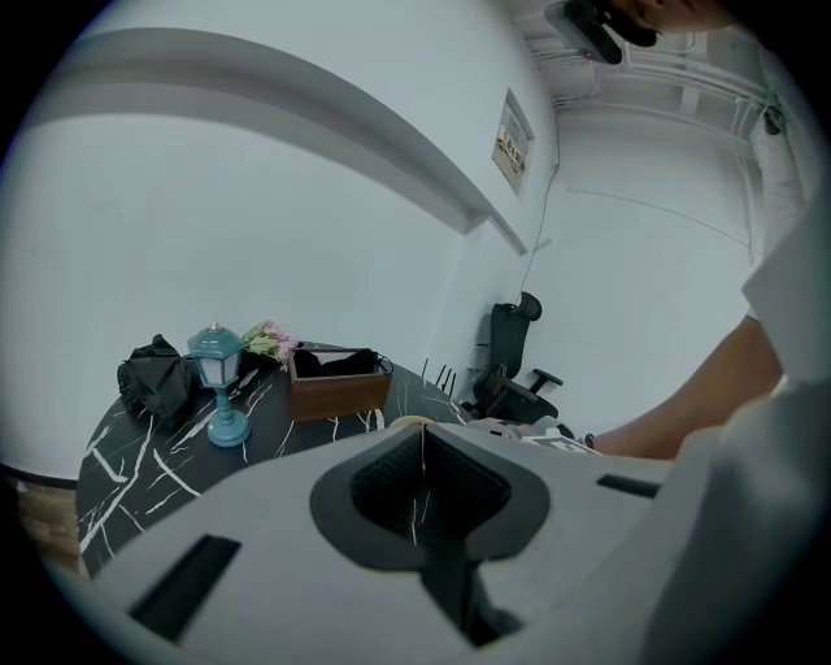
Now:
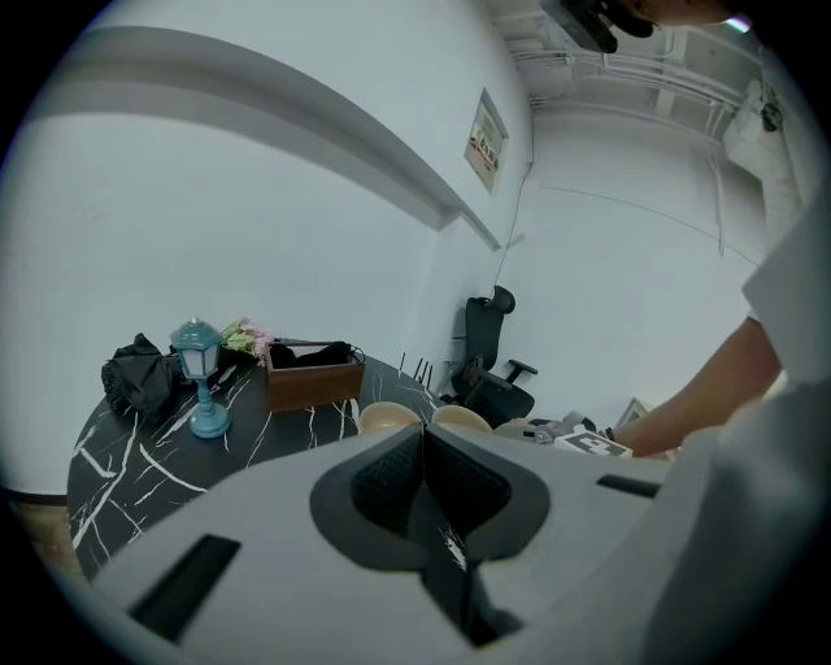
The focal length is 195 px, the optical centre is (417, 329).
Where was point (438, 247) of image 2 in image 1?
[464, 251]
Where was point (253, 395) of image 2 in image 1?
[275, 402]
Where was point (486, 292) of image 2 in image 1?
[512, 299]
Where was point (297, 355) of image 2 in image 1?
[322, 362]
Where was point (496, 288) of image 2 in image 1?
[523, 295]
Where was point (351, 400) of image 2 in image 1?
[376, 411]
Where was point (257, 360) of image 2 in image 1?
[280, 364]
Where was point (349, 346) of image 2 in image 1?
[376, 354]
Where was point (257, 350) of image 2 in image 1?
[280, 354]
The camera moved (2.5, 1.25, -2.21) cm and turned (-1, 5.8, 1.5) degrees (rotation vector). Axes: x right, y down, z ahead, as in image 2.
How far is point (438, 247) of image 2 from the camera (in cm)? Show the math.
Match in image 1: (464, 251)
Lens distortion: small
Without the rotation = (464, 251) rotated by (1, -5.8, -1.5) degrees = (442, 248)
Disparity in x = 442 - 438 = 4 px, too small to triangulate
Depth by eye ≈ 105.1 cm
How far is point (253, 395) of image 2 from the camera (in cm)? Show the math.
Match in image 1: (275, 402)
Lens distortion: too large to triangulate
Depth by eye ≈ 33.0 cm
